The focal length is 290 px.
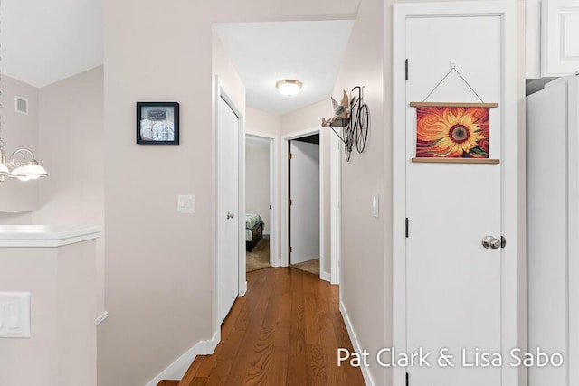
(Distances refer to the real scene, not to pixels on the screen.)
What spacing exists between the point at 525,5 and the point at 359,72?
88 centimetres

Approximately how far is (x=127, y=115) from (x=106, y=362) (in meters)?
1.77

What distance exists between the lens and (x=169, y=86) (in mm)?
2092

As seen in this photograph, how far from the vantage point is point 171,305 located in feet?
6.85

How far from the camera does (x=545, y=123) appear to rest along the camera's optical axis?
1.32 metres

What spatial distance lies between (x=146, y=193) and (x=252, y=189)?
5264 mm

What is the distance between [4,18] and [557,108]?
3.74m

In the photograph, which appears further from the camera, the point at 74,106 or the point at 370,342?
the point at 74,106

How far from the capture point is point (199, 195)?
2092 millimetres

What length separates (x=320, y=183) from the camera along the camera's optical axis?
3922 mm

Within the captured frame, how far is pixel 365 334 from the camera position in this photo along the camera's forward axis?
5.95 ft

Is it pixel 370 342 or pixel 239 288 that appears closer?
pixel 370 342

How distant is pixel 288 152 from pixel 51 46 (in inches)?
114

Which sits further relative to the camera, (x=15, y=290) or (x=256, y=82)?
(x=256, y=82)

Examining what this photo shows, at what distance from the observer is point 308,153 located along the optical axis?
4695 millimetres

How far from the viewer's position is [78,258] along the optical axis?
781mm

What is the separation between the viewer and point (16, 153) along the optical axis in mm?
2752

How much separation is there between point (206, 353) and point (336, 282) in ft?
6.46

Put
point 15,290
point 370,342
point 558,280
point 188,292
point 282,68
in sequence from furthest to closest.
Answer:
point 282,68
point 188,292
point 370,342
point 558,280
point 15,290

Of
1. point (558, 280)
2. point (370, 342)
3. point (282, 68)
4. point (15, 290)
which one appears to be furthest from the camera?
point (282, 68)

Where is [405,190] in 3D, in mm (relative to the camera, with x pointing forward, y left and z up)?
(1380, -556, 13)

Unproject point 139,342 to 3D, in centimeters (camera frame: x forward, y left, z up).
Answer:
(206, 107, -107)

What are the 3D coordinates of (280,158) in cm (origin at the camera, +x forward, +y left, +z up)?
(439, 14, 52)
